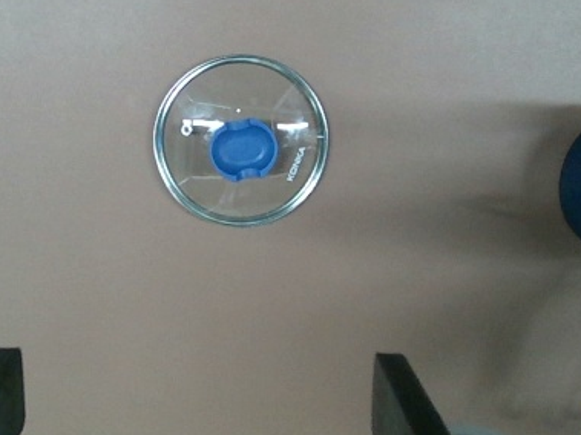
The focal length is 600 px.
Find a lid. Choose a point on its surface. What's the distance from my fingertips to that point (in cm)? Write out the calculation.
Where the fingertips would meet: pixel (199, 387), depth ≈ 16.4 cm
Lid: pixel (239, 132), depth ≈ 55.0 cm
Ahead = object depth − fingertip depth = 55.0 − 16.4 = 38.6 cm
Right of the fingertips ≈ 1.4 cm
Down from the fingertips ≈ -9.0 cm
Total distance = √(ahead² + right² + down²) = √(38.6² + 1.4² + (-9.0)²) = 39.7 cm
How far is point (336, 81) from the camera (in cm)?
59.1
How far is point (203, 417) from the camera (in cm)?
65.2
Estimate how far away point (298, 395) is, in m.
0.650
